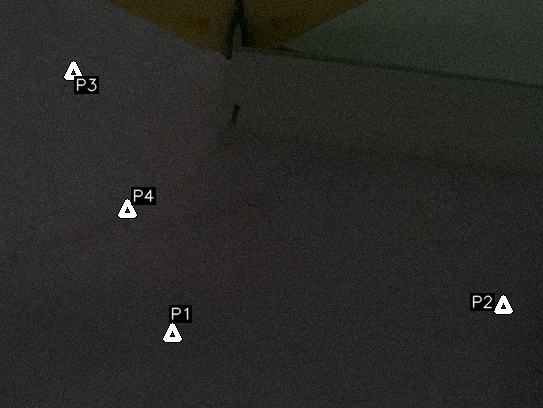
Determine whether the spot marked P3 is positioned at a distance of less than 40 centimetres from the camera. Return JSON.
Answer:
{"estimate": true}
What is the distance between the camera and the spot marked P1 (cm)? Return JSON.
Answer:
{"estimate_cm": 21.4}
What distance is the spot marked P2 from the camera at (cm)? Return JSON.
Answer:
{"estimate_cm": 23.5}
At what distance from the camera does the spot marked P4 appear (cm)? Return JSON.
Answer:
{"estimate_cm": 21.0}
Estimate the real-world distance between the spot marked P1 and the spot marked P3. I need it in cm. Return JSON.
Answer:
{"estimate_cm": 12.5}
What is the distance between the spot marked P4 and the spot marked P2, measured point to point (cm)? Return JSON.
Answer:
{"estimate_cm": 18.5}
